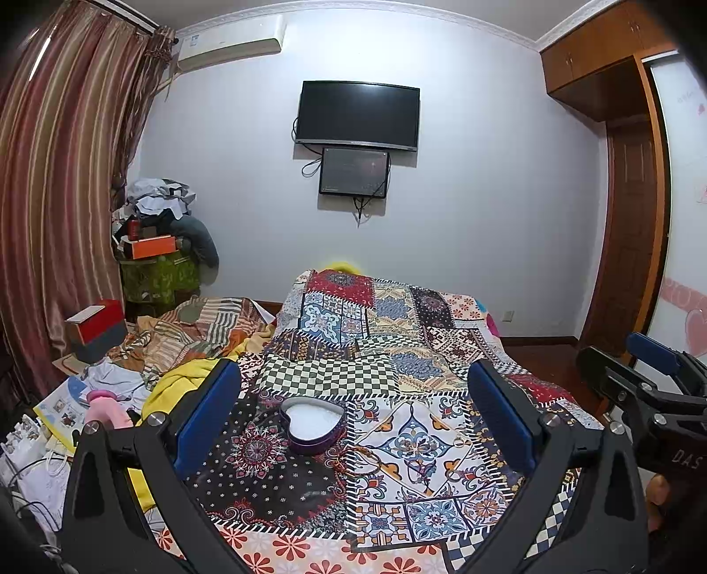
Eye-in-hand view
Prompt: Quick one: depth of the point at (337, 201)? (Unit: meters)
Response: The point at (337, 201) lies at roughly 1.61 metres from the camera.

Prompt: What's the range from the camera to the point at (145, 302)? (Unit: meters)
Response: From the look of it, the point at (145, 302) is 1.33 metres from the camera.

Prompt: Which of the point at (386, 111) or the point at (507, 328) is the shorter distance from the camera?
Response: Of the point at (507, 328) and the point at (386, 111), the one nearer the lens is the point at (386, 111).

